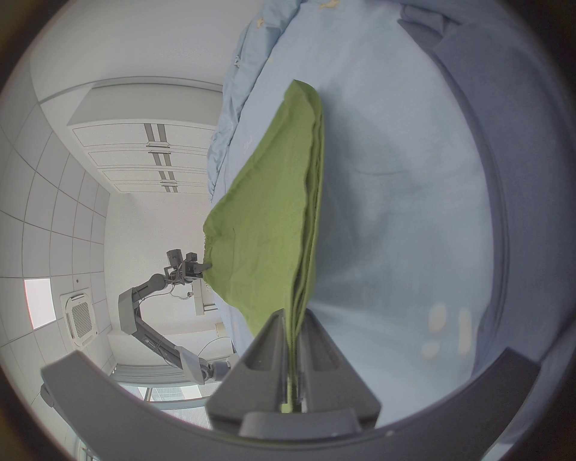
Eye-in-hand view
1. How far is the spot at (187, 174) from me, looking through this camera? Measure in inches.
It's about 68 inches away.
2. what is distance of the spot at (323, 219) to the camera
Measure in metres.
I'd say 0.14 metres.
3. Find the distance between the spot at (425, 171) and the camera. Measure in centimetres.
6 centimetres.
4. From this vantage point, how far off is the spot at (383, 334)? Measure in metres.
Around 0.08 metres.
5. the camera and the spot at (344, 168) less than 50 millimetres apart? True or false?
False.
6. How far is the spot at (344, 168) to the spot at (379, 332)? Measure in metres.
Estimated: 0.12 metres.
